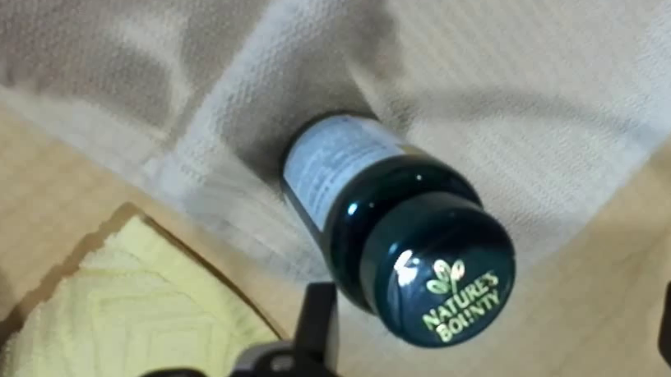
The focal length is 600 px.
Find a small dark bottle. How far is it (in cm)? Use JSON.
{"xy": [415, 246], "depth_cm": 14.8}
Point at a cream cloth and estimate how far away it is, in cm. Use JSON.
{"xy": [536, 59], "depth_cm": 24.9}
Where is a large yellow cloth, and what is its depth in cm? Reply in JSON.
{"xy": [141, 316], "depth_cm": 23.4}
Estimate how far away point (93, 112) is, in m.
0.204
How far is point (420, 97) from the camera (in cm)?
23.9
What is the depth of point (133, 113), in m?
0.209
